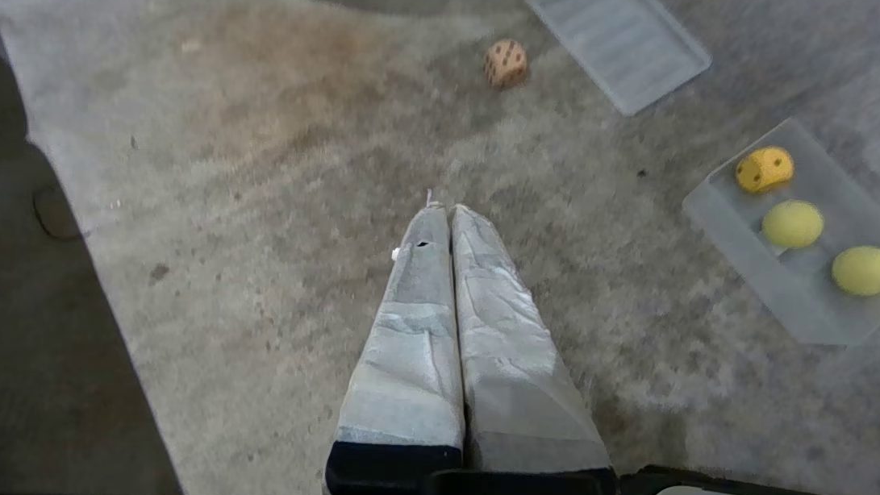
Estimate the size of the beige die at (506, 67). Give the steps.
Actual size ≈ 6.4 cm
Edges: (499, 41), (512, 84)
Apparent size = √((512 − 499)² + (84 − 41)²) = 45 px
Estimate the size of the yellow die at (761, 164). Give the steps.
Actual size ≈ 5.6 cm
Edges: (755, 150), (772, 186)
Apparent size = √((772 − 755)² + (186 − 150)²) = 40 px
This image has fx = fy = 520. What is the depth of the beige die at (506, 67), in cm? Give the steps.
Depth = focal length × actual size / apparent size = 520 × 6.4 / 45 = 74.0 cm
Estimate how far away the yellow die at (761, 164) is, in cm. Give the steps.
Depth = focal length × actual size / apparent size = 520 × 5.6 / 40 = 72.8 cm
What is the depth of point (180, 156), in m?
0.719
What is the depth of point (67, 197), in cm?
68.9
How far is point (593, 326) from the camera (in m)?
0.692
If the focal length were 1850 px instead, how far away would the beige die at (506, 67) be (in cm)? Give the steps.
Depth = focal length × actual size / apparent size = 1850 × 6.4 / 45 = 263.1 cm
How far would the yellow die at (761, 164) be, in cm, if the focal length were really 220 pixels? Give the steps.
Depth = focal length × actual size / apparent size = 220 × 5.6 / 40 = 30.8 cm
